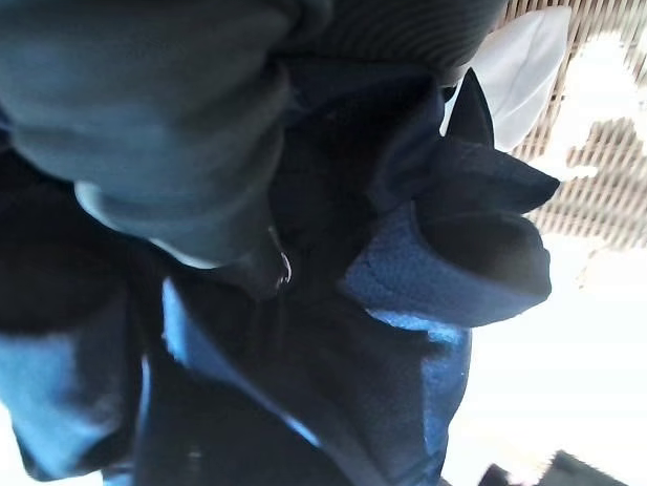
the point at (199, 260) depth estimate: 7.3 cm
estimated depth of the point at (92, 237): 8.4 cm
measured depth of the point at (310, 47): 8.2 cm
